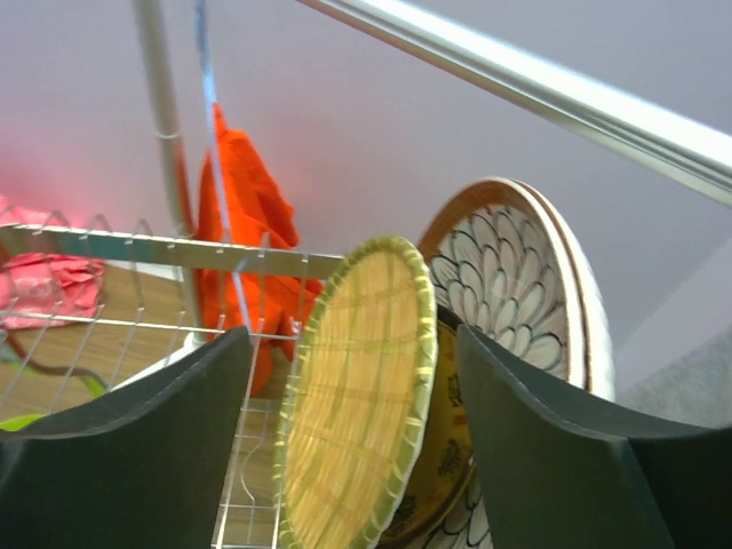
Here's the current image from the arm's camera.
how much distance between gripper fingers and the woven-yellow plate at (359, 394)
approx. 0.102 metres

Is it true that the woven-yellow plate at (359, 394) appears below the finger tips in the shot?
yes

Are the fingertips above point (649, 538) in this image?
yes

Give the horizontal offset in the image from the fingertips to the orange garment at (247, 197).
left 0.119 metres

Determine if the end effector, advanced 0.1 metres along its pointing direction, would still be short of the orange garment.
yes

